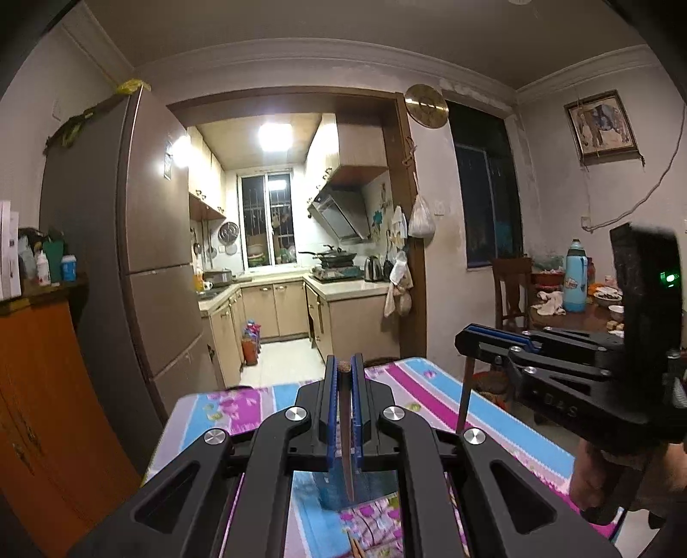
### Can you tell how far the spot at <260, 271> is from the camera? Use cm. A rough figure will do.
347 cm

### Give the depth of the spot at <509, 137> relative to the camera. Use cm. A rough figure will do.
176 cm

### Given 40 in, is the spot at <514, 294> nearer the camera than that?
no

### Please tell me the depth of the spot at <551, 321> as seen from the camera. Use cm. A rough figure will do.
89 cm

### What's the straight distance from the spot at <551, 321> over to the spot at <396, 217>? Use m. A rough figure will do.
1.11 m

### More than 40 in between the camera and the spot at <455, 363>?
yes

